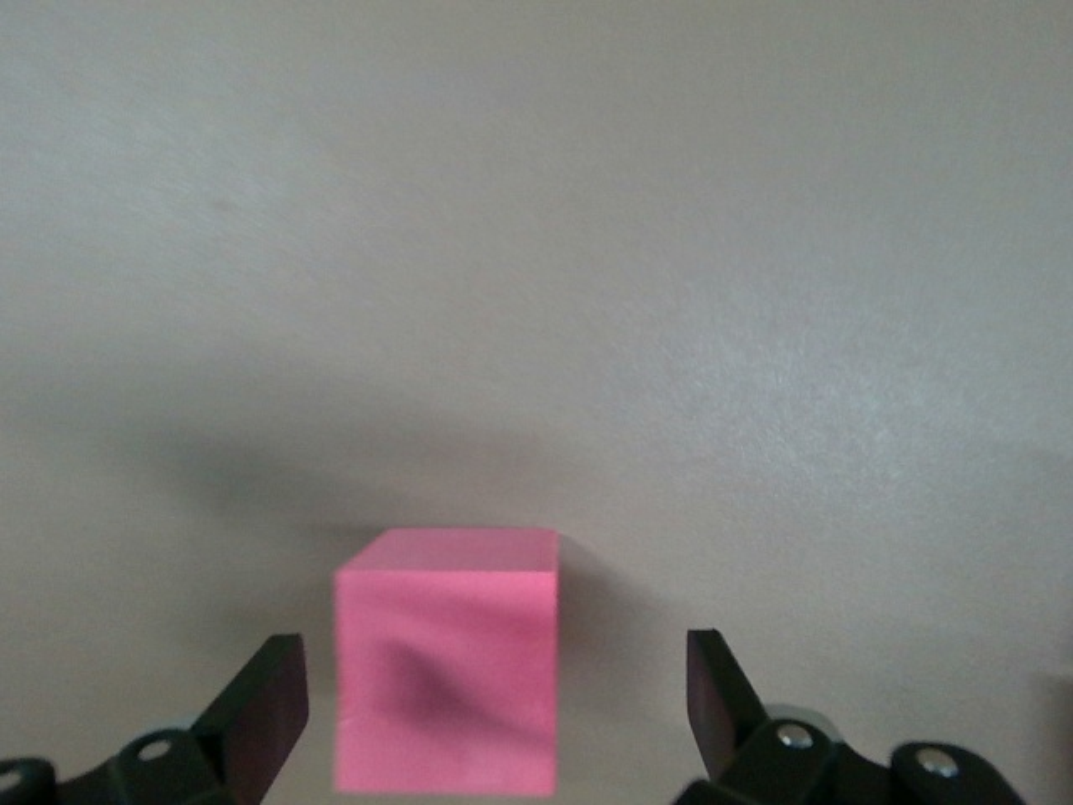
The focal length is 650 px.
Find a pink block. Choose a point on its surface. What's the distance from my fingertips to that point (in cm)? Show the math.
Where the fingertips would meet: at (497, 641), depth ≈ 16.4 cm
Pink block: at (445, 611), depth ≈ 16.8 cm
Ahead = object depth - fingertip depth = 16.8 - 16.4 = 0.4 cm
Right of the fingertips ≈ -1.4 cm
Down from the fingertips ≈ -0.6 cm
Total distance = sqrt(ahead^2 + right^2 + down^2) = sqrt(0.4^2 + (-1.4)^2 + (-0.6)^2) = 1.6 cm
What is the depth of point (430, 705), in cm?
16.8
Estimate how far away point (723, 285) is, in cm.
22.6
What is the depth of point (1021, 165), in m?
0.223
